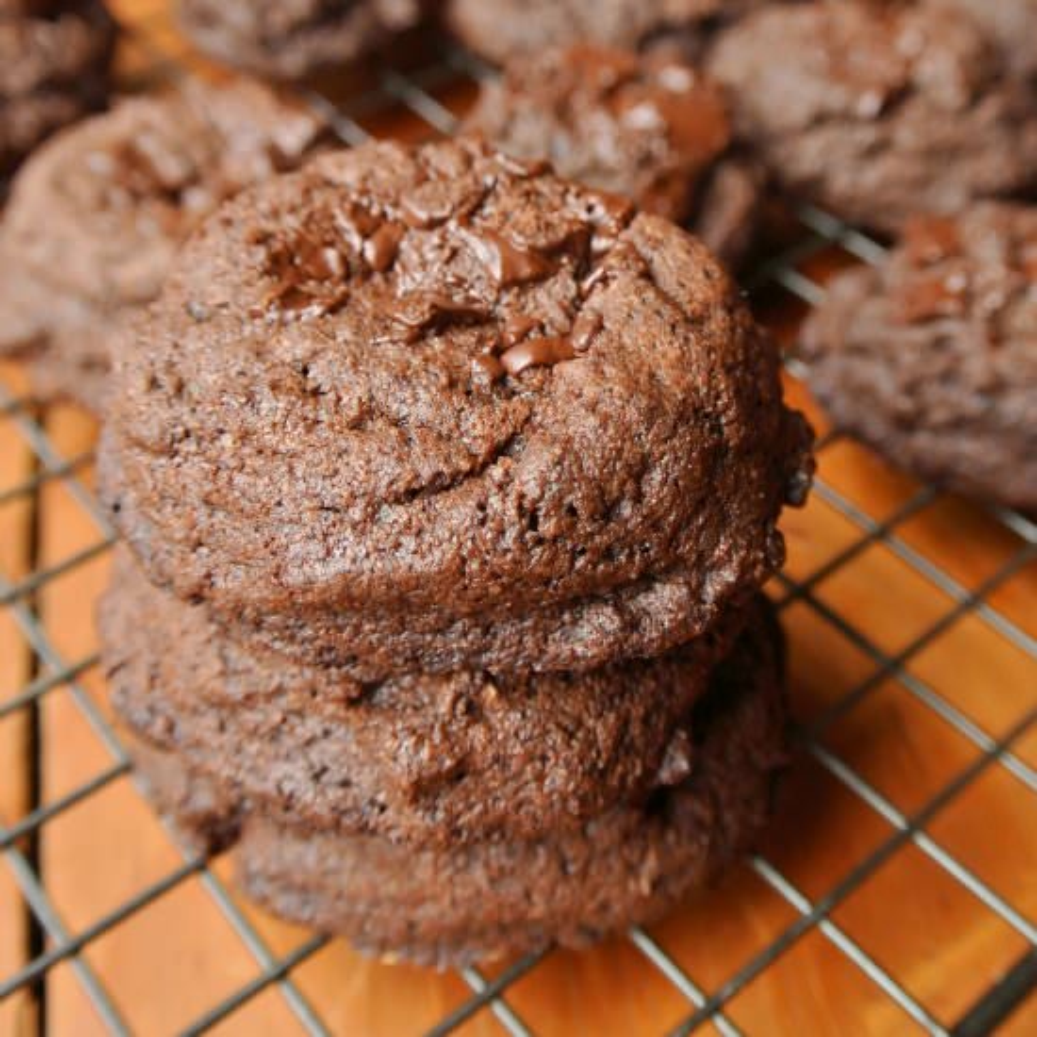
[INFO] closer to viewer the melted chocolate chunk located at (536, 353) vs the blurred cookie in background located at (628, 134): the melted chocolate chunk
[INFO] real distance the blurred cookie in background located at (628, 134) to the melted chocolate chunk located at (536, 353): 0.113 m
